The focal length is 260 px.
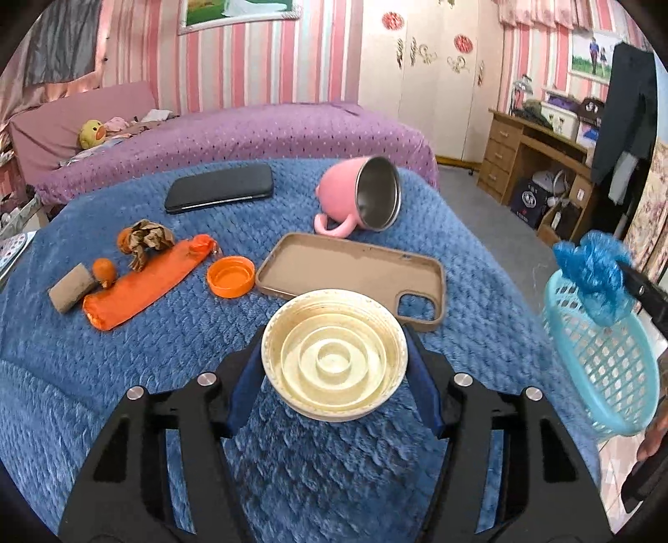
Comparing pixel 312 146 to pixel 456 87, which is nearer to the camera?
pixel 312 146

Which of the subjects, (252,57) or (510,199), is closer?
(510,199)

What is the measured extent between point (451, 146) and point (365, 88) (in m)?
1.08

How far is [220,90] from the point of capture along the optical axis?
6.880 ft

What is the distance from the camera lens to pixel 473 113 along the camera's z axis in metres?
2.03

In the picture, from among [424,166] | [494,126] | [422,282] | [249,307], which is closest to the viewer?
[249,307]

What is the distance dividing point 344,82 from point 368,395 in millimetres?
2978

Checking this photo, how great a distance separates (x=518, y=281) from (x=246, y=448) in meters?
1.29

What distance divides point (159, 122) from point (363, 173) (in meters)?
2.50

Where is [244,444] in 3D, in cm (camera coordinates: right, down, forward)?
(-4.7, 9.4, 10.6)

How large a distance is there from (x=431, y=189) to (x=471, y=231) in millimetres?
1172

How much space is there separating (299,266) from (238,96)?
9.389 ft

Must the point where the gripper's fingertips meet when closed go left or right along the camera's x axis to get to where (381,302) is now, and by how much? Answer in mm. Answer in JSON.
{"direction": "right", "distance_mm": 36}

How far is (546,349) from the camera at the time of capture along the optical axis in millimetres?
150

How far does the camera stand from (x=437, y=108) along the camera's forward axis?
201.0 cm

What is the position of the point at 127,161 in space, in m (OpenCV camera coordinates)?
(-0.863, -0.436, 0.751)

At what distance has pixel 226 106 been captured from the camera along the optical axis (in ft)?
7.33

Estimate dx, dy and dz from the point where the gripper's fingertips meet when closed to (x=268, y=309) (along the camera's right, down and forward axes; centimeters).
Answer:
(-4.7, -0.3, 4.9)

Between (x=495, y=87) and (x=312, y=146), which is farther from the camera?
(x=495, y=87)

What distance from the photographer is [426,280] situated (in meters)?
0.21

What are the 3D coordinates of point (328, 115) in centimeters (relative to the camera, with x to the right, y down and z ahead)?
(-2.7, -74.6, 113.2)

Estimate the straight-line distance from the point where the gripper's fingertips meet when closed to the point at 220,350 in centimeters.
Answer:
8.0

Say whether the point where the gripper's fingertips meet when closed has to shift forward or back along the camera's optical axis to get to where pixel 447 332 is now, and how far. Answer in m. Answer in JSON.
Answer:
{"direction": "forward", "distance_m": 0.038}

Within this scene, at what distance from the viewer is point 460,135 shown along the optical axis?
219.4cm

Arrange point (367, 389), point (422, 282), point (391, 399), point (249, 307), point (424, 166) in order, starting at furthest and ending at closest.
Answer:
1. point (424, 166)
2. point (422, 282)
3. point (249, 307)
4. point (391, 399)
5. point (367, 389)

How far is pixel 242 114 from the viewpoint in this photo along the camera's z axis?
1336 mm

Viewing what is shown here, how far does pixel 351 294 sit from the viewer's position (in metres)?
0.12
